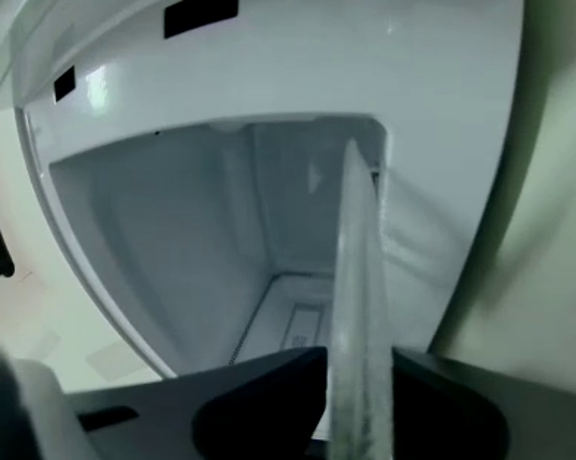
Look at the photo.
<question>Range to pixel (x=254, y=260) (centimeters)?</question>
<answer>37.0 cm</answer>
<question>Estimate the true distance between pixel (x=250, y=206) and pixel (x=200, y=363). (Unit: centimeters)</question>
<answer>21.9 cm</answer>
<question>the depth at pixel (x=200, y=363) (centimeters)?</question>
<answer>23.9 cm</answer>
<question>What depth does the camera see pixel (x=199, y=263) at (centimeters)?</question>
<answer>24.3 cm</answer>
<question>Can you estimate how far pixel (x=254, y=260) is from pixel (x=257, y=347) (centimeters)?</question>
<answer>13.6 cm</answer>
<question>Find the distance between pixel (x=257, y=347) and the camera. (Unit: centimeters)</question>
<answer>31.6 cm</answer>
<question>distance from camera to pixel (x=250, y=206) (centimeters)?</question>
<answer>33.9 cm</answer>
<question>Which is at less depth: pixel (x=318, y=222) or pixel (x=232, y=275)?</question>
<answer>pixel (x=232, y=275)</answer>
